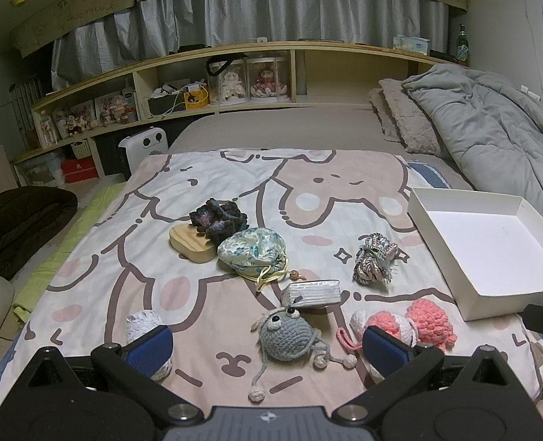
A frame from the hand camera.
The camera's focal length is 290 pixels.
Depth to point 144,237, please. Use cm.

It's roughly 45.8cm from the lens.

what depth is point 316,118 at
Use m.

1.071m.

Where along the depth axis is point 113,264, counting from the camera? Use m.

Its depth is about 0.392m.

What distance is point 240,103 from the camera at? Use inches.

Estimated at 48.6in.

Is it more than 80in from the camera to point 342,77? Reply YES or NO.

NO

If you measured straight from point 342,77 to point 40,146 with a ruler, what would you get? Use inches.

My estimate is 67.7in.

